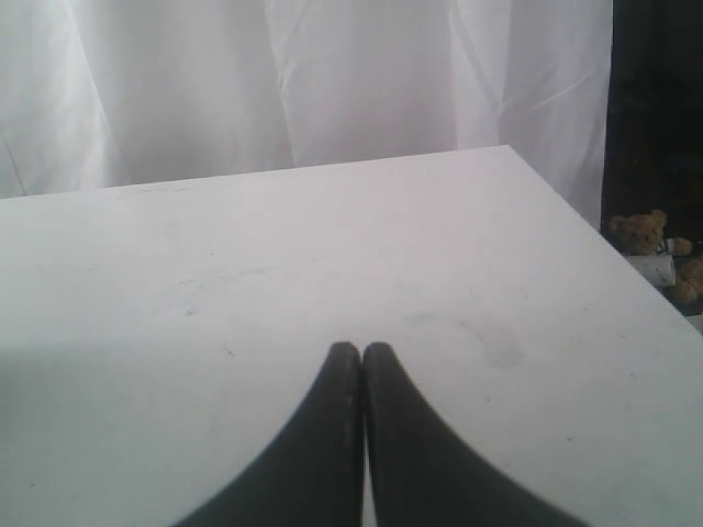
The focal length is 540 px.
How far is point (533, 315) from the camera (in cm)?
42.7
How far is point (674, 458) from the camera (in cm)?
30.8
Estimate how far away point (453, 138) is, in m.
0.807
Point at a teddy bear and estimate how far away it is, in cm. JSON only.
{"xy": [638, 235], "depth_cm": 169.4}
